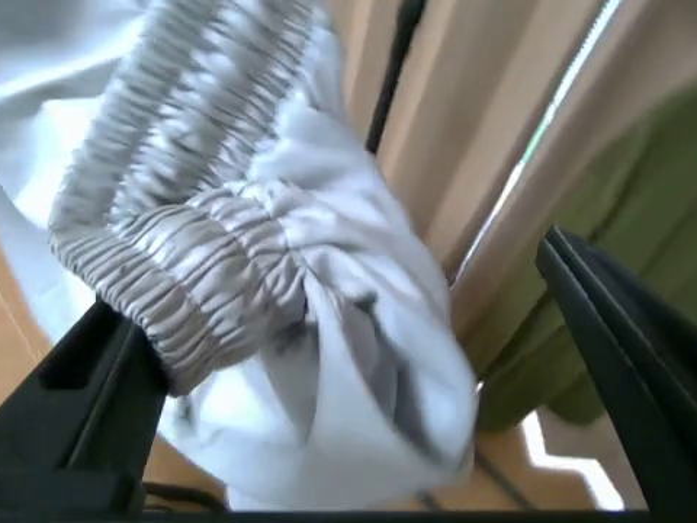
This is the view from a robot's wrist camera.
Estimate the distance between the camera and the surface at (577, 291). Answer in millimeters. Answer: Approx. 159 millimeters
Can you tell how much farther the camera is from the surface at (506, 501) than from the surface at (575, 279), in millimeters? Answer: Approx. 811 millimeters
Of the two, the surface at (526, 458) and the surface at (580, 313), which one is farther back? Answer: The surface at (526, 458)
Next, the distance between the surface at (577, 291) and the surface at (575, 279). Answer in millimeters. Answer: Approx. 5 millimeters
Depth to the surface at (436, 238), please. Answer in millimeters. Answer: Approx. 1016 millimeters
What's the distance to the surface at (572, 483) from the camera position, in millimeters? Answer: Approx. 1008 millimeters
